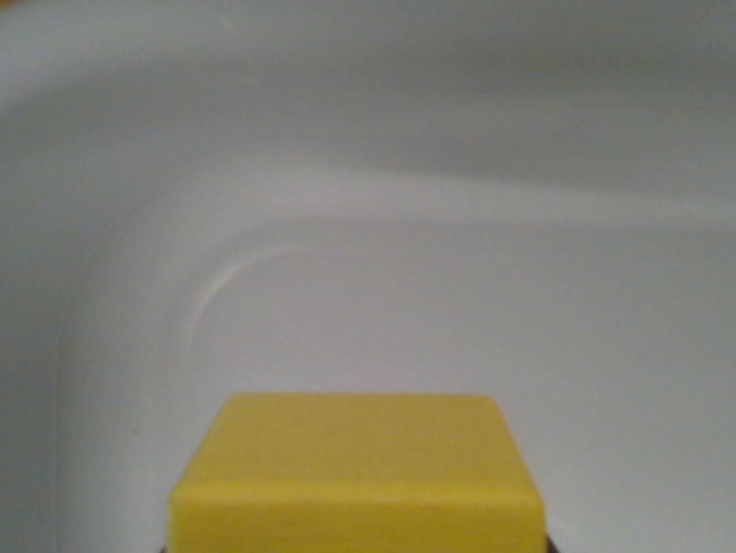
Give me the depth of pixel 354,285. About 10.9in
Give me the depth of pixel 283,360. About 11.1in
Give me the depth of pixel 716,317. About 10.7in
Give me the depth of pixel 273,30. About 6.0in
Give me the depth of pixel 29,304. About 9.7in
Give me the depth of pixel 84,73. About 6.3in
